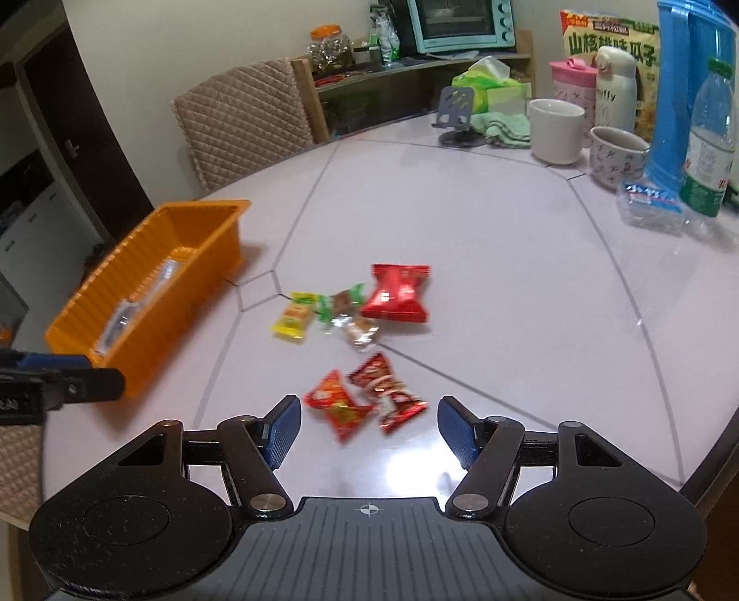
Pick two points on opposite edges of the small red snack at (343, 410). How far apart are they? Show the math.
Actual span ≈ 4.0 cm
Opposite edges: (319, 385), (358, 425)
Apparent span = sqrt((358 - 319)^2 + (425 - 385)^2) = 56 px
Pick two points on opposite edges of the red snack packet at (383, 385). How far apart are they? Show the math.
Actual span ≈ 5.1 cm
Opposite edges: (367, 360), (407, 420)
Apparent span = sqrt((407 - 367)^2 + (420 - 360)^2) = 72 px
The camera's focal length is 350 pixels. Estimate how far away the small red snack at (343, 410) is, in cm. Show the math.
Depth = focal length * actual span / apparent span = 350 * 4.0 / 56 = 25.0 cm
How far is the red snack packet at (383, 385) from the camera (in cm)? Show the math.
Depth = focal length * actual span / apparent span = 350 * 5.1 / 72 = 24.8 cm
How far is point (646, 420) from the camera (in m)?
0.180
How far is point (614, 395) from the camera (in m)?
0.200
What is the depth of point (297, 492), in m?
0.210
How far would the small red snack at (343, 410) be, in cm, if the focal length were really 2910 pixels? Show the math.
Depth = focal length * actual span / apparent span = 2910 * 4.0 / 56 = 207.9 cm
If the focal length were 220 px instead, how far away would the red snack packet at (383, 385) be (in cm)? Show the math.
Depth = focal length * actual span / apparent span = 220 * 5.1 / 72 = 15.6 cm
